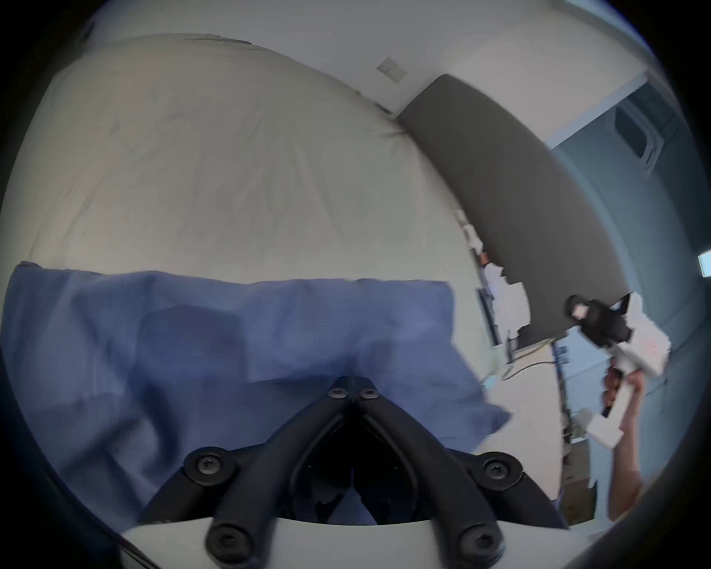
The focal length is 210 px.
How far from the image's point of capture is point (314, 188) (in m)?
0.25

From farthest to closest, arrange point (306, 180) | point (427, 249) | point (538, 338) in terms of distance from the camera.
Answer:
point (538, 338) → point (427, 249) → point (306, 180)

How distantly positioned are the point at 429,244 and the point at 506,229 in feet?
1.54

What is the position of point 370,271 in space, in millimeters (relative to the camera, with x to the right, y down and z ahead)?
(18, -17, 261)

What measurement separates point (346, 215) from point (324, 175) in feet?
0.25

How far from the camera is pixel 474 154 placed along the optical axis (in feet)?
2.40

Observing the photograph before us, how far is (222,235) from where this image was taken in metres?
0.15

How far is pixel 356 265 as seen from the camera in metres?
0.25

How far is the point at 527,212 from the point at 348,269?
78.4cm

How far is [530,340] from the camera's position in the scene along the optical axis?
0.57 meters

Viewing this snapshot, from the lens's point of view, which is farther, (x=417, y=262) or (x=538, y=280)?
(x=538, y=280)

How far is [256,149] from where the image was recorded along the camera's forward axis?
0.21 m

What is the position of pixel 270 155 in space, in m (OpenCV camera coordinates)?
(-0.112, -0.170, 0.227)

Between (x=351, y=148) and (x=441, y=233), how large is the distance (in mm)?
329

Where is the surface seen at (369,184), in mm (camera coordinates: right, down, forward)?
(25, -193, 372)

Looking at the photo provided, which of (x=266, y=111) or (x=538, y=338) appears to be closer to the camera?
(x=266, y=111)

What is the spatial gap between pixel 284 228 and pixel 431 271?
296mm

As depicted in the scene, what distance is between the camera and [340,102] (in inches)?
23.65

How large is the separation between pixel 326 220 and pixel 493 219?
75.3 centimetres

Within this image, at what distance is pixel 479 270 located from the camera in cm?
64.4

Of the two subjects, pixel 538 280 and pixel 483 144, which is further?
pixel 483 144

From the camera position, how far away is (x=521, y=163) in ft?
1.90

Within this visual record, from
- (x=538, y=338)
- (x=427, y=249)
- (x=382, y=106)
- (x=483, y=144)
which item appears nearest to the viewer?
(x=427, y=249)
